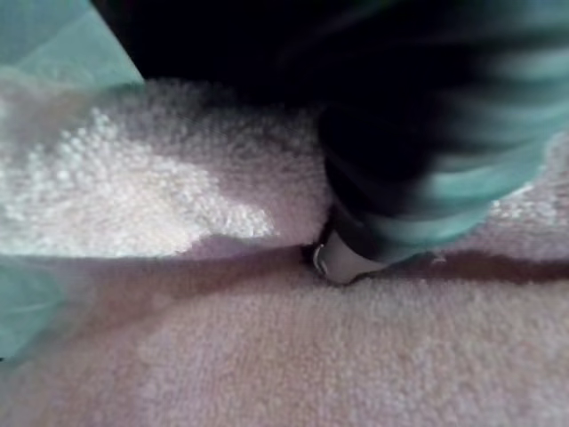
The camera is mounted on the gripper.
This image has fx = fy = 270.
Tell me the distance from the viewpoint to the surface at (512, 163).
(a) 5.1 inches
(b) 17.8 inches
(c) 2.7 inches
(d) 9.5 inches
c

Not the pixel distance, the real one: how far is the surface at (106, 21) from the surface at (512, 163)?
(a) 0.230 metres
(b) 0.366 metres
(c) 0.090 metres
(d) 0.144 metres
d

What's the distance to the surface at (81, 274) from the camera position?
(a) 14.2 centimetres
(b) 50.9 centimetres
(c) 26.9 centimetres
a

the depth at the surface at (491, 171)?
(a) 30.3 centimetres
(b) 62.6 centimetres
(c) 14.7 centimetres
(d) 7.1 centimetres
d

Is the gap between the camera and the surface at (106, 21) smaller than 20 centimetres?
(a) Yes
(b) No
a

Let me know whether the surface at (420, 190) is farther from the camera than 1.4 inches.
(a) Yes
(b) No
a

